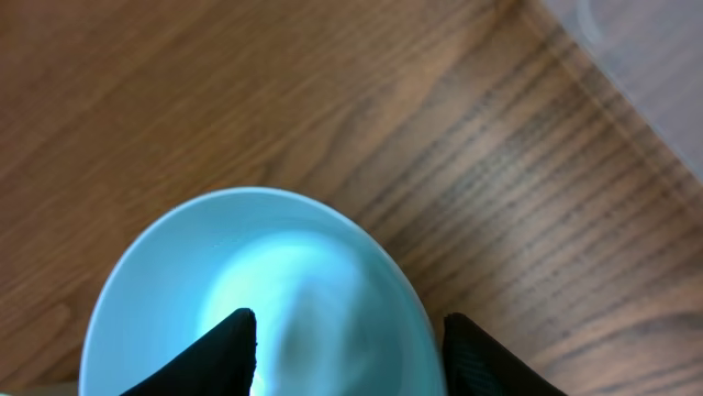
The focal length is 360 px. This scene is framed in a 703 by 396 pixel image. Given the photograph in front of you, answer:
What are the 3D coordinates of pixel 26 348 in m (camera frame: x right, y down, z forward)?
(-0.174, 0.079, 0.188)

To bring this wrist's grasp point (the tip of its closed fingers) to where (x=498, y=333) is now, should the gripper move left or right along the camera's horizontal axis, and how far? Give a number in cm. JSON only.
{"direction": "right", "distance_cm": 5.4}

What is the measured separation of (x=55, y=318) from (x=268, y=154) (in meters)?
0.146

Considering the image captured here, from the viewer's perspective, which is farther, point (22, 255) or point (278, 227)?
point (22, 255)

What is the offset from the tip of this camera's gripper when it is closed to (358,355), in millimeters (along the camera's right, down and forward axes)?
(3, 28, 44)

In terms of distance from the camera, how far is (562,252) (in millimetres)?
128

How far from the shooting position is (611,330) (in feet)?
0.398

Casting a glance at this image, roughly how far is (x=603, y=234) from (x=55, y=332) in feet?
0.846

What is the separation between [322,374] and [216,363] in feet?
0.277

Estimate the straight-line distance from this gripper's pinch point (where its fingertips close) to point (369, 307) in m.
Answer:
0.044

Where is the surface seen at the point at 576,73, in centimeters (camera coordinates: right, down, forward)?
(8.5, -4.8, 13.4)

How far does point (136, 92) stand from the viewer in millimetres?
189

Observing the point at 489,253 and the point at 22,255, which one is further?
the point at 22,255

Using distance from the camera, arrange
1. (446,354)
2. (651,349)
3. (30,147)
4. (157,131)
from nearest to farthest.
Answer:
(446,354) → (651,349) → (157,131) → (30,147)

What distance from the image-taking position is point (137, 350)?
126 millimetres

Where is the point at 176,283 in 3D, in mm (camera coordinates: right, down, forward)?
(-67, 32, 136)

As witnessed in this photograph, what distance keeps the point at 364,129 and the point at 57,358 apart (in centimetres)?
19.5

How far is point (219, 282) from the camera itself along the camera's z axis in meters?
0.147

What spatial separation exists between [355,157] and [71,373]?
0.591ft

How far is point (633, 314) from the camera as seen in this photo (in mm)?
120

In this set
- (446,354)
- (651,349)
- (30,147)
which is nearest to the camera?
(446,354)

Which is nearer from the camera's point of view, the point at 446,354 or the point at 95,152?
the point at 446,354

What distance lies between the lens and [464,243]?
13.7 centimetres

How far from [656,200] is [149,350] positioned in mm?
188

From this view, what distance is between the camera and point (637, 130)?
12.6 cm

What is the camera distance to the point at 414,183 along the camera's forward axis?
14.5 centimetres

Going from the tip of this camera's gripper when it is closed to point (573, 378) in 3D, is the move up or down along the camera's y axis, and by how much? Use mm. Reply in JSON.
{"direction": "down", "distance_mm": 29}
